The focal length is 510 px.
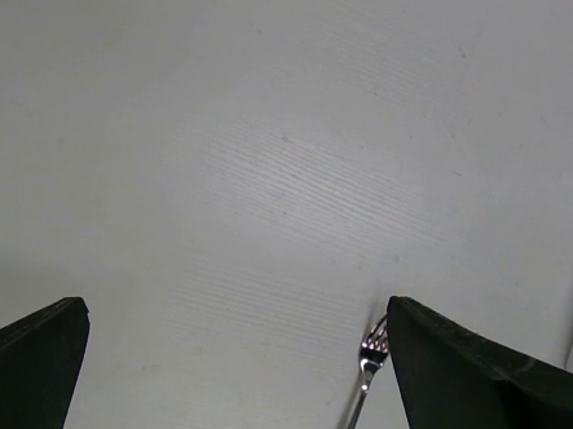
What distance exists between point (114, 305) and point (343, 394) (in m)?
0.193

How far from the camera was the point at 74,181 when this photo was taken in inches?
12.88

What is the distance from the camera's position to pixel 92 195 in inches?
13.04

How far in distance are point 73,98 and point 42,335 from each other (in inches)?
9.81

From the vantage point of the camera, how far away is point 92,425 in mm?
333

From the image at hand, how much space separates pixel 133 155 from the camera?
13.38 inches

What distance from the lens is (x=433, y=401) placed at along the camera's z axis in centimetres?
11.2

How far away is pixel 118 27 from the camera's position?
1.100 feet

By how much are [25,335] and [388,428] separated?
1.215 feet

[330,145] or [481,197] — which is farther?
[481,197]

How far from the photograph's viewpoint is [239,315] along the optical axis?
1.205 feet

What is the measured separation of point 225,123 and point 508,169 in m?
0.248

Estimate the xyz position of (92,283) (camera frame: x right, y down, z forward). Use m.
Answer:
(-0.131, 0.047, 0.332)

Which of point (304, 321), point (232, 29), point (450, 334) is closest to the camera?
point (450, 334)

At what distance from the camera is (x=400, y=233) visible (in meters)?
0.411

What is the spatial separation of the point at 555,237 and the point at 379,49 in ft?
0.764

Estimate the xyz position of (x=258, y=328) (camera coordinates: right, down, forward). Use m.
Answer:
(-0.021, 0.085, 0.372)

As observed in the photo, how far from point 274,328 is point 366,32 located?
234 mm

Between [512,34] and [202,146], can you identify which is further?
[512,34]

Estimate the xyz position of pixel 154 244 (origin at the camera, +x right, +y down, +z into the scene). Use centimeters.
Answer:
(-9.1, 2.1, 34.5)

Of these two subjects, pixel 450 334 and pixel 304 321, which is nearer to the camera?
pixel 450 334

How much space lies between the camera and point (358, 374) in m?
0.402

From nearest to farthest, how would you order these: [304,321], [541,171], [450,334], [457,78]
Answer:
1. [450,334]
2. [304,321]
3. [457,78]
4. [541,171]
